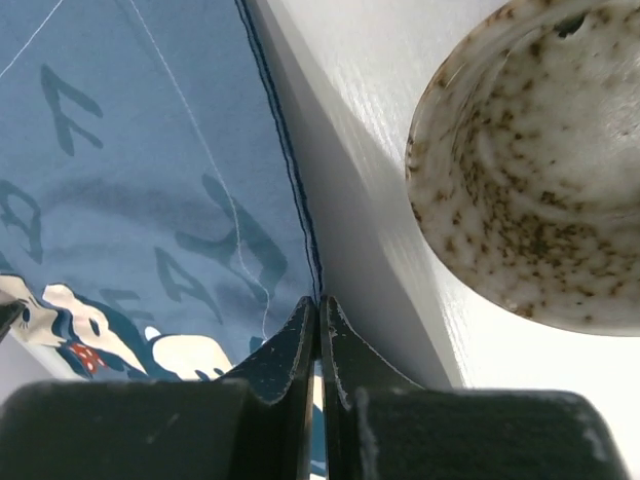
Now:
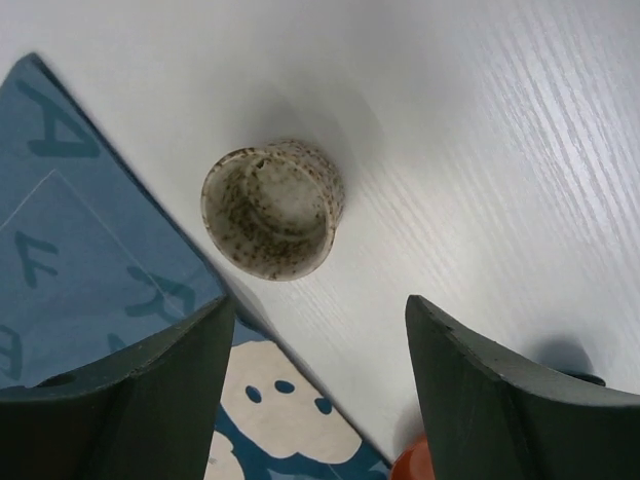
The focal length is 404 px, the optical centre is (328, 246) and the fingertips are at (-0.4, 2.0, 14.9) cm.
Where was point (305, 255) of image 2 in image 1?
[618, 281]
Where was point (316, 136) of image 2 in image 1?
out of view
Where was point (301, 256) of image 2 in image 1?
[602, 279]
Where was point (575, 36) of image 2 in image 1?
out of view
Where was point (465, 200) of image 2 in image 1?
out of view
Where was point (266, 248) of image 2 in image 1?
[501, 227]
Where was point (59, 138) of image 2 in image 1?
out of view
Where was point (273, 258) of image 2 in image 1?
[523, 260]
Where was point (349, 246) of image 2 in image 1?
out of view
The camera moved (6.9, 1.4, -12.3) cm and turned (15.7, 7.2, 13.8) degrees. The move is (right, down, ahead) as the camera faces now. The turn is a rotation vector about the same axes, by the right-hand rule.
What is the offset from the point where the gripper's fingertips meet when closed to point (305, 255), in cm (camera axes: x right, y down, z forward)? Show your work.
Same point in image 1: (618, 281)
Lens distortion: small
Without the rotation = (618, 281) rotated by (-15.7, -7.2, -13.8) degrees = (569, 326)
Parallax in x = 569 - 305 = 264 px
Pixels from centre = 569 - 328 = 241 px
Depth = (focal length × move right - pixels from centre × move ahead) / parallax = (404 × 6.9 - 241 × (-12.3)) / 264 = (2787.6 - (-2964.3)) / 264 = 5751.9 / 264 = 21.8 cm
Right of the camera = (x - centre x) × depth / focal length = (305 - 328) × 21.8 / 404 = -1.2 cm
Down from the camera = (y - centre y) × depth / focal length = (255 - 246) × 21.8 / 404 = 0.5 cm
Offset = (right, down, depth) - fingertips = (-1.2, 0.5, 21.8) - (-0.4, 2.0, 14.9) = (-0.8, -1.5, 6.9) cm
Between the fingers? no
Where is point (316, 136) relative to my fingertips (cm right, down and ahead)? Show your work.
Same point in image 1: out of view, so can't triangulate
Depth by eye ≈ 21.3 cm
Right of the camera = (x - centre x) × depth / focal length = (316 - 328) × 21.3 / 404 = -0.6 cm
Down from the camera = (y - centre y) × depth / focal length = (136 - 246) × 21.3 / 404 = -5.8 cm
Offset = (right, down, depth) - fingertips = (-0.6, -5.8, 21.3) - (-0.4, 2.0, 14.9) = (-0.2, -7.8, 6.4) cm
Between the fingers? no
